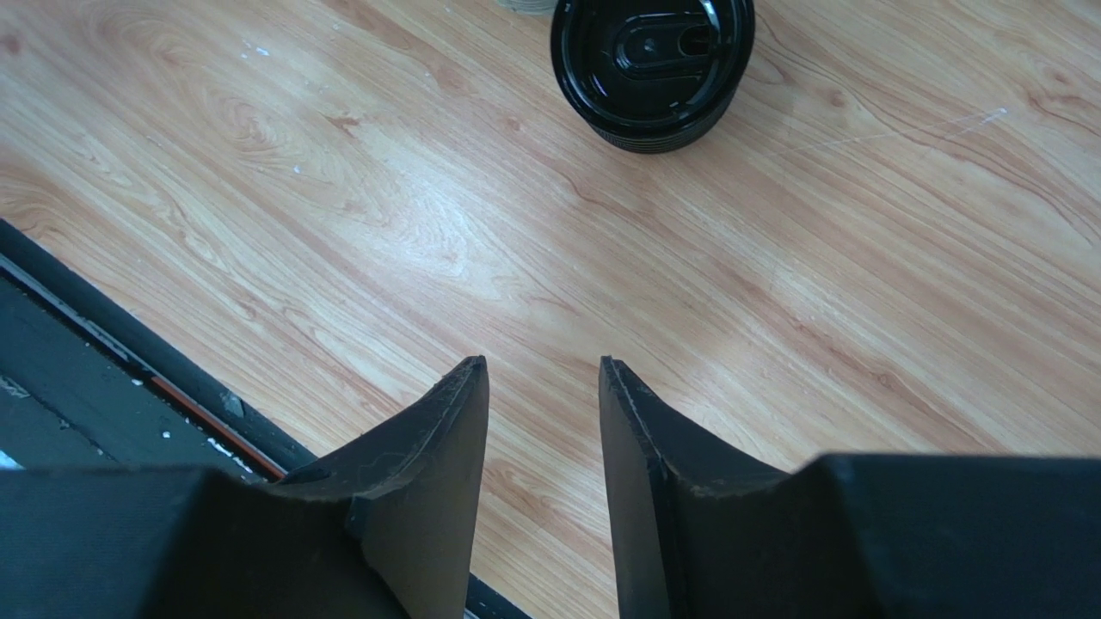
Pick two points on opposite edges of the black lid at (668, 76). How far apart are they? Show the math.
True size ≈ 8.3 cm
Edges: (556, 76), (741, 76)
Apparent size = 741 - 556 = 185 px
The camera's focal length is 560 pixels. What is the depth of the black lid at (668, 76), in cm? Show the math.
Depth = focal length · true size / apparent size = 560 · 8.3 / 185 = 25.1 cm
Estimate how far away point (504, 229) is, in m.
0.346
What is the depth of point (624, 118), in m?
0.259
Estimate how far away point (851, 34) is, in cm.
30.1
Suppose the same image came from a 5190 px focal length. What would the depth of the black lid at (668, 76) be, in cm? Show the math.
Depth = focal length · true size / apparent size = 5190 · 8.3 / 185 = 232.8 cm
